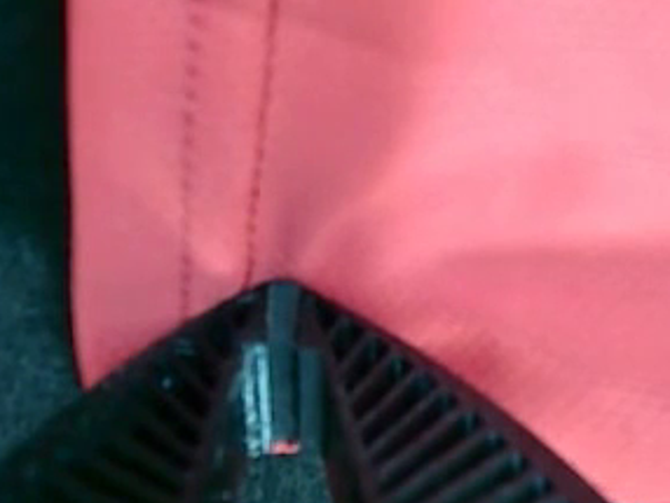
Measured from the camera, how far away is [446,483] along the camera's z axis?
0.10 meters

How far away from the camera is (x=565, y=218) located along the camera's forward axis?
132 mm

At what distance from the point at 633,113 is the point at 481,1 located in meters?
0.02

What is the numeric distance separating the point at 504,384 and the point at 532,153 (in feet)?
0.10

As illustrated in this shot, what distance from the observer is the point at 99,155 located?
12.7 cm

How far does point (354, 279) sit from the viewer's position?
0.13 metres

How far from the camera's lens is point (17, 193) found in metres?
0.13

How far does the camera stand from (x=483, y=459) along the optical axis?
10.0 centimetres

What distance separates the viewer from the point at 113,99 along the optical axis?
0.409 feet

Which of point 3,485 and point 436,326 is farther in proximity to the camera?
point 436,326

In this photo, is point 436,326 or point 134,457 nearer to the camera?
point 134,457

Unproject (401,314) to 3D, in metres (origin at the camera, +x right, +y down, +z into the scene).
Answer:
(0.008, 0.008, 0.134)

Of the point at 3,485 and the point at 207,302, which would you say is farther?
the point at 207,302

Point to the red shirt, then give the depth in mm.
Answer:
(645, 38), 121 mm

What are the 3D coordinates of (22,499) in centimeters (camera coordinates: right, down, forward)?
(-2.6, 2.1, 9.3)

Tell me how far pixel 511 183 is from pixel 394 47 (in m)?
0.02

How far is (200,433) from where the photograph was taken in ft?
0.34

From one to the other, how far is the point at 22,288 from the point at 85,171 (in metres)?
0.02
